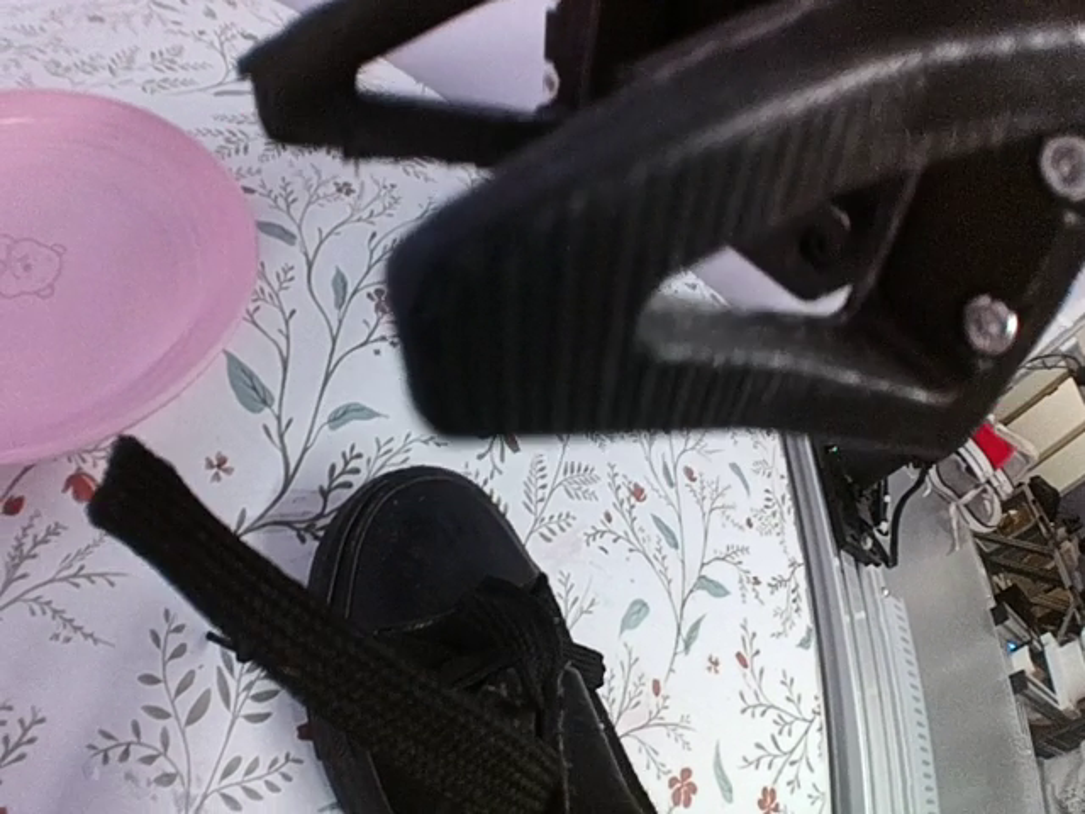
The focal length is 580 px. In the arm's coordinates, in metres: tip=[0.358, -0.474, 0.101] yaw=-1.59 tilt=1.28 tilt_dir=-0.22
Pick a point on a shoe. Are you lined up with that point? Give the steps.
Shoe: at (465, 665)
Where the gripper would land, going straight down: (366, 748)
Gap right in the image ≈ 0.010 m
Gap up in the image ≈ 0.020 m
Image right, in the arm's axes = (cos(yaw), sin(yaw)) = (cos(-1.59), sin(-1.59)) = (-0.019, -1.000)
Image up, in the arm's axes = (-sin(yaw), cos(yaw)) = (1.000, -0.019)
Move = gap right × image right + gap up × image up = 0.010 × (-0.019, -1.000) + 0.020 × (1.000, -0.019) = (0.020, -0.010) m
Goal = tip + move = (0.358, -0.474) + (0.020, -0.010) = (0.378, -0.484) m
Distance to move = √(0.020² + (-0.010)²) = 0.022 m
Lined up (within 0.02 m)? 0.022 ≥ 0.02, so no
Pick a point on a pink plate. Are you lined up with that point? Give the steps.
Pink plate: at (126, 228)
Where the gripper would land, going straight down: (366, 748)
Gap right in the image ≈ -0.155 m
Gap up in the image ≈ 0.160 m
Image right, in the arm's axes = (cos(yaw), sin(yaw)) = (cos(-1.59), sin(-1.59)) = (-0.019, -1.000)
Image up, in the arm's axes = (-sin(yaw), cos(yaw)) = (1.000, -0.019)
Move = gap right × image right + gap up × image up = -0.155 × (-0.019, -1.000) + 0.160 × (1.000, -0.019) = (0.163, 0.152) m
Goal = tip + move = (0.358, -0.474) + (0.163, 0.152) = (0.521, -0.322) m
Distance to move = √(0.163² + 0.152²) = 0.223 m
Lined up (within 0.02 m)? 0.223 ≥ 0.02, so no
